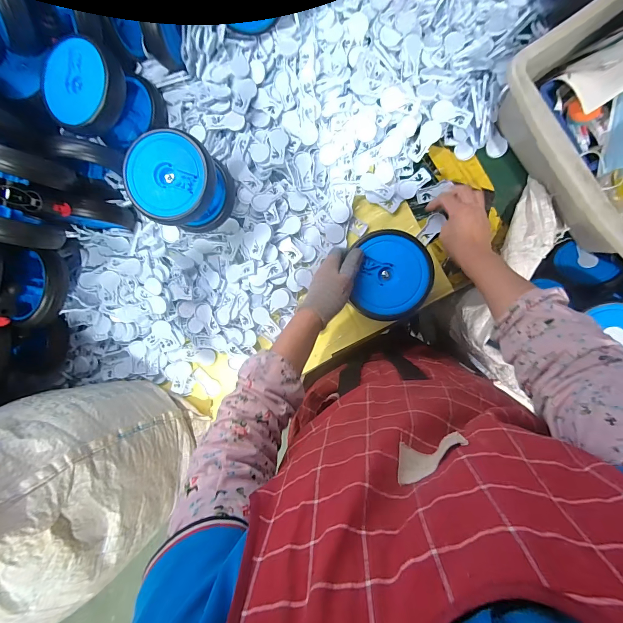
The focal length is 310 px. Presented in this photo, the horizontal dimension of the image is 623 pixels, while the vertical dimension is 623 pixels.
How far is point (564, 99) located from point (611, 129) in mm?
79

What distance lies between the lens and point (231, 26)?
1.711 feet

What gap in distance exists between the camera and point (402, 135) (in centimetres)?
53.8

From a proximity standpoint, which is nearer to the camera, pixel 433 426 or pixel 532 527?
pixel 532 527

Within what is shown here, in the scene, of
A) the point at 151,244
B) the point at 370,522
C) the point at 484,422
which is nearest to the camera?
the point at 370,522

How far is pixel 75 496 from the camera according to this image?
0.399 meters

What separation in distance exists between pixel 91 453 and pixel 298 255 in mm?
431

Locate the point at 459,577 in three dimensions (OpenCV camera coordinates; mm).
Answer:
(72, 129, 150)

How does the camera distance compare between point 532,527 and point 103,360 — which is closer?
point 532,527

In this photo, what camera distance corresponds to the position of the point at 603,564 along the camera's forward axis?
0.152m

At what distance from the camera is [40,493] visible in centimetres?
36.6

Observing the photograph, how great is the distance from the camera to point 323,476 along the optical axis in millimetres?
247

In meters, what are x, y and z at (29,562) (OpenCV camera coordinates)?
(-0.338, 0.302, 0.371)

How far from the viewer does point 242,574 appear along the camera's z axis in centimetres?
20.1

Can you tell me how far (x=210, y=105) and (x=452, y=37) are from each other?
427 millimetres

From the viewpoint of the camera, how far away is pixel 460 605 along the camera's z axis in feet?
0.460

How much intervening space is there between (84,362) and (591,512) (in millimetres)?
740

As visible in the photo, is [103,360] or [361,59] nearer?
[361,59]

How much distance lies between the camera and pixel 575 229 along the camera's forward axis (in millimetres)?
499

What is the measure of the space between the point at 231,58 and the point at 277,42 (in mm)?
85

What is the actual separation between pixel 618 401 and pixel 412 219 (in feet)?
1.294

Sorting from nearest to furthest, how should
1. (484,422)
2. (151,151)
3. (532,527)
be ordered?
(532,527)
(484,422)
(151,151)

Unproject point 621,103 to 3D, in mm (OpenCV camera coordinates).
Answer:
(440, -296, 439)
